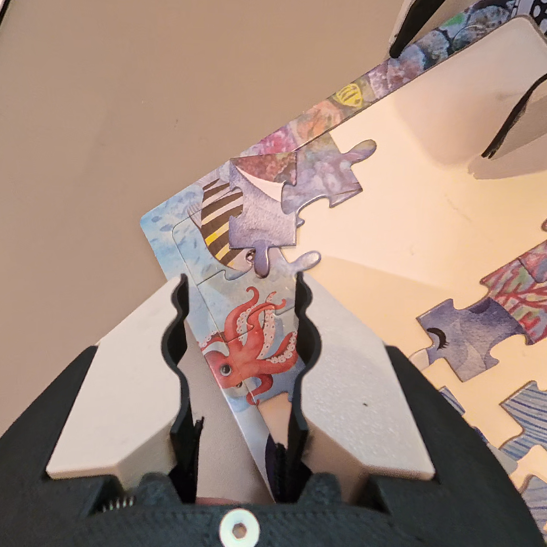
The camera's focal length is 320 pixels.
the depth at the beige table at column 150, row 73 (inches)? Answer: It's roughly 7.3 inches from the lens.
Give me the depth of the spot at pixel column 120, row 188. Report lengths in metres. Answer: I'd say 0.179 metres.
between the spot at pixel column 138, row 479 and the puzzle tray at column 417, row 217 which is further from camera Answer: The puzzle tray at column 417, row 217 lies farther out.
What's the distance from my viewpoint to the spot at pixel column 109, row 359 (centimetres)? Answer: Roughly 8.0 centimetres from the viewpoint.
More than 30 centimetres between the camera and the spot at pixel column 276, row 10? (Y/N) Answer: N
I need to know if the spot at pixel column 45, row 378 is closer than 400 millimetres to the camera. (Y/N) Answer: Y
